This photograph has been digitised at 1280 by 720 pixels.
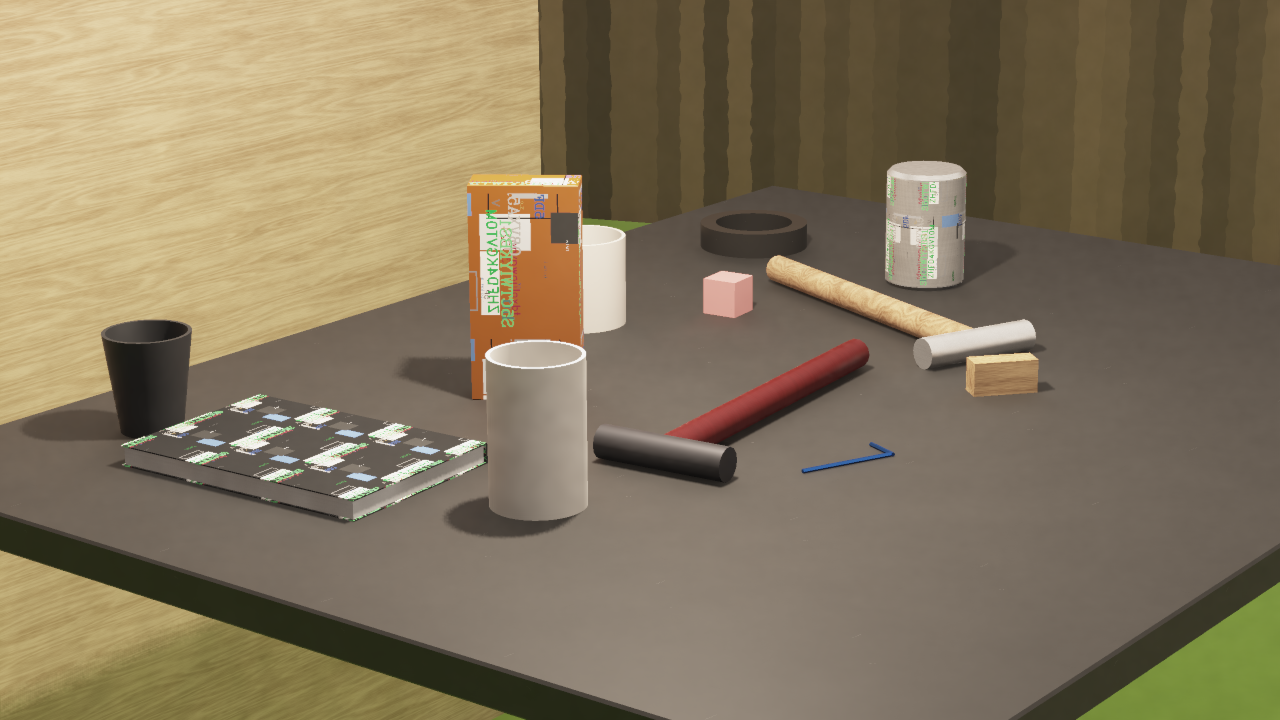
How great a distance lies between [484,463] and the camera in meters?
2.014

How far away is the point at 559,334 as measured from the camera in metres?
2.152

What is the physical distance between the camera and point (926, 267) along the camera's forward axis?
8.142ft

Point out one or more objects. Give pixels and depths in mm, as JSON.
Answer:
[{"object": "hammer", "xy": [725, 420], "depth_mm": 2049}, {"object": "book", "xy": [306, 456], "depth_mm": 1984}]

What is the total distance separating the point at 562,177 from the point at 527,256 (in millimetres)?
70

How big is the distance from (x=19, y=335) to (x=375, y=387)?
515 millimetres

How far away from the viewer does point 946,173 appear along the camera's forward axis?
8.104 ft

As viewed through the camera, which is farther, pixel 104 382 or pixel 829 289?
pixel 104 382

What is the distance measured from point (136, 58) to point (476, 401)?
66.2 cm

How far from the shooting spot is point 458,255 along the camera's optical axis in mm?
3051

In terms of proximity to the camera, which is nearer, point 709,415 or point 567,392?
point 567,392

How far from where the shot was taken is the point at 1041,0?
17.449 feet

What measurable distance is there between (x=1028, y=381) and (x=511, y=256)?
43.4cm

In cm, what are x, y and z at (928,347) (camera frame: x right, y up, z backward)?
(24.2, 1.0, -223.6)

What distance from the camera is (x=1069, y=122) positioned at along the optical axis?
5366mm

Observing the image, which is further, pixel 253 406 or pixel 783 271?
pixel 783 271

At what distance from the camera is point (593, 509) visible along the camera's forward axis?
191.6 centimetres

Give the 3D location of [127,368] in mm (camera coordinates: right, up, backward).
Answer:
(-395, -7, -2056)
